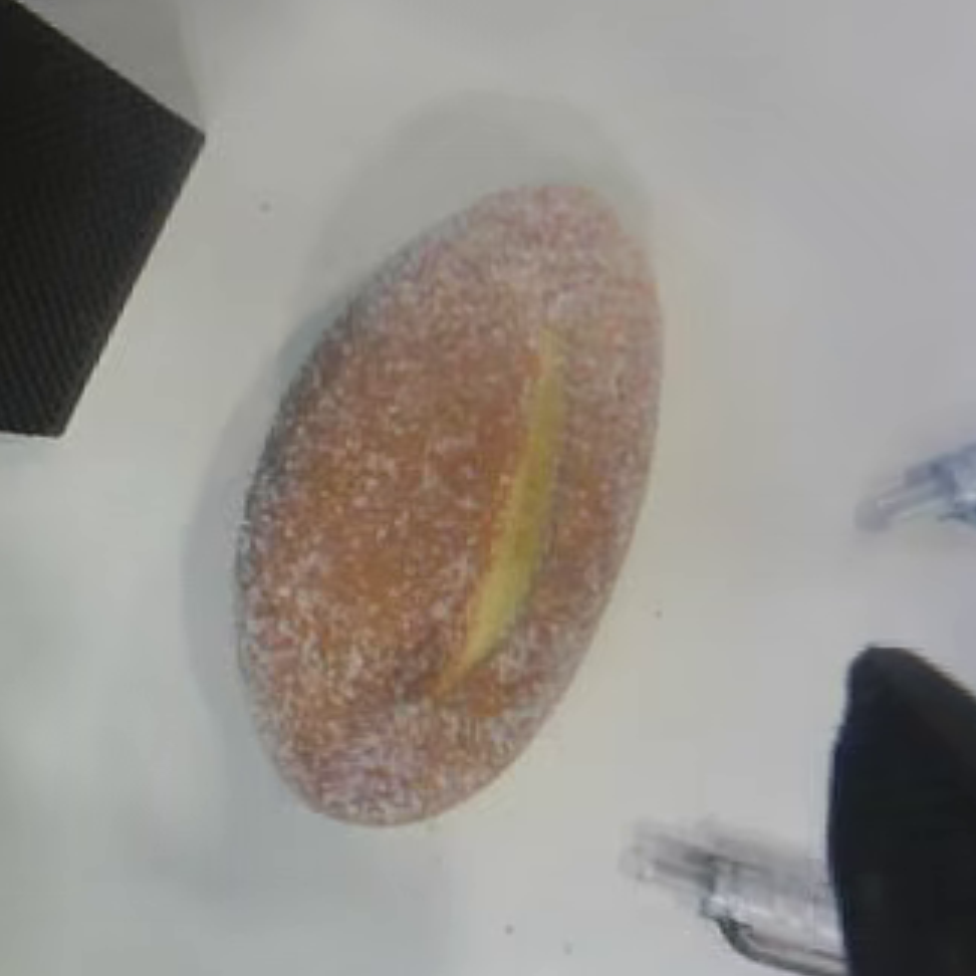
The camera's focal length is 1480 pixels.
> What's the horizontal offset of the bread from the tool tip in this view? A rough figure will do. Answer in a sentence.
To be in line with the bread, the fingertips should slide 8 mm right.
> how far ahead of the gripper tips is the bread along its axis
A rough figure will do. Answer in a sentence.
Counting only the direction the gripper points, the bread is ahead of the jaw tips by 101 mm.
